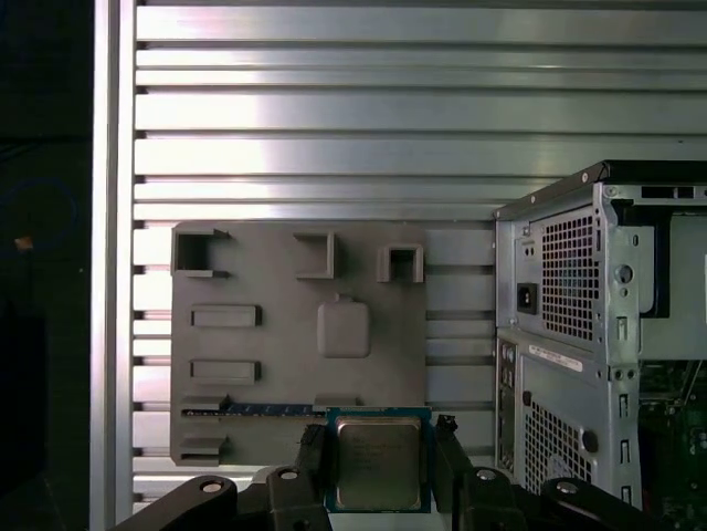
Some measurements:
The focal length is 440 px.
(1) What is the true 3D distance from the surface at (600, 226) to the slatted tabletop near (333, 111)? (in inches) Tell me briefly.
Solution: Roughly 9.9 inches.
(2) What is the true 3D distance from the surface at (211, 355) to the surface at (572, 37)? (in inches) Tell me briefly.
Solution: Roughly 16.7 inches.
(3) What is the true 3D distance from the surface at (27, 172) to the surface at (146, 282)? (in inches) Tell me briefly.
Solution: Roughly 45.7 inches.
(4) What is the true 3D distance from the surface at (306, 155) to the surface at (162, 363)? (in inches) Tell me briefly.
Solution: Roughly 8.7 inches.
(5) Is it more than 20 inches from the camera to the slatted tabletop near (333, 111)?
Solution: No.
(6) Give me the depth of the surface at (600, 226). (in inches) Answer in a sentence.
Solution: That's 8.6 inches.
(7) Let me know the depth of the surface at (162, 363). (in inches) Tell me briefly.
Solution: Depth: 15.1 inches.
